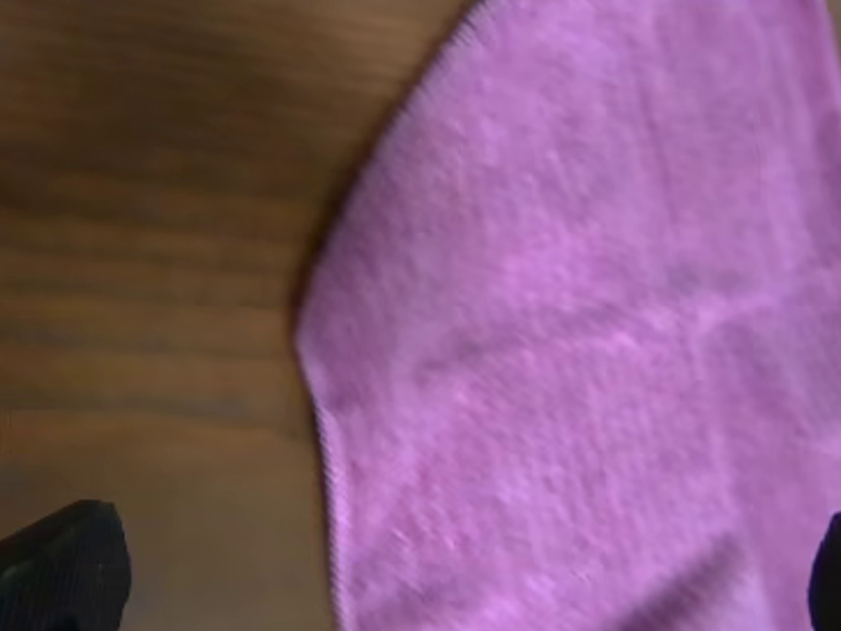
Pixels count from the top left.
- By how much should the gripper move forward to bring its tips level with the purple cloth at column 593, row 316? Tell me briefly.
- About 16.6 centimetres along the axis.
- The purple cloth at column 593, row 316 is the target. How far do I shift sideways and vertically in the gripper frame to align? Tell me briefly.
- You'd move 4.7 centimetres to the right and 5.8 centimetres down.
